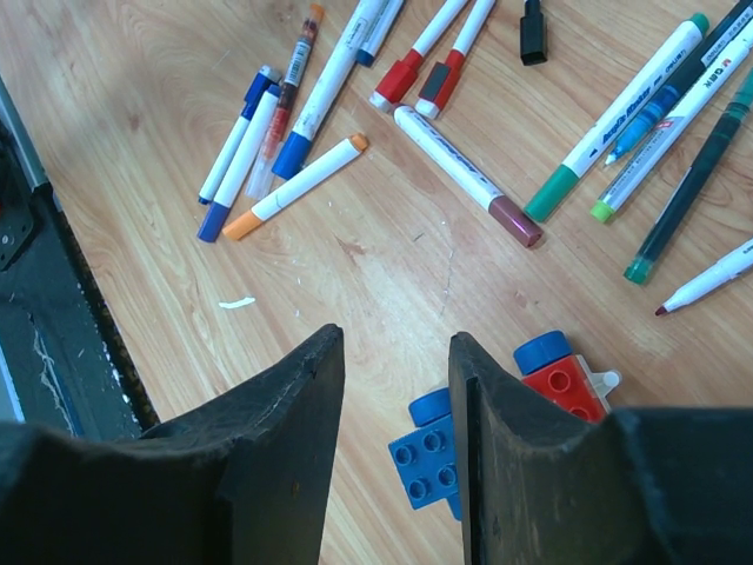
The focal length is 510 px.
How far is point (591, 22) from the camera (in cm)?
26.9
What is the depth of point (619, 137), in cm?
24.8
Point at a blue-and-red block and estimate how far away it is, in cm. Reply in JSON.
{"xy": [421, 452], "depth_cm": 23.1}
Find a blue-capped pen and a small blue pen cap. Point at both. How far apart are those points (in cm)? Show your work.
Blue-capped pen: pixel (268, 75), depth ≈ 35.6 cm
Small blue pen cap: pixel (293, 153), depth ≈ 33.3 cm
Gap in the image plane ≈ 6.5 cm
Depth gap = 35.6 − 33.3 = 2.3 cm
Total distance = √(gap in the image plane² + depth gap²) = √(6.5² + 2.3²) = 6.9 cm
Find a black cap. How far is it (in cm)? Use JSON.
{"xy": [532, 22], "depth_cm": 27.1}
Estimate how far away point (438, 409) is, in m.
0.25
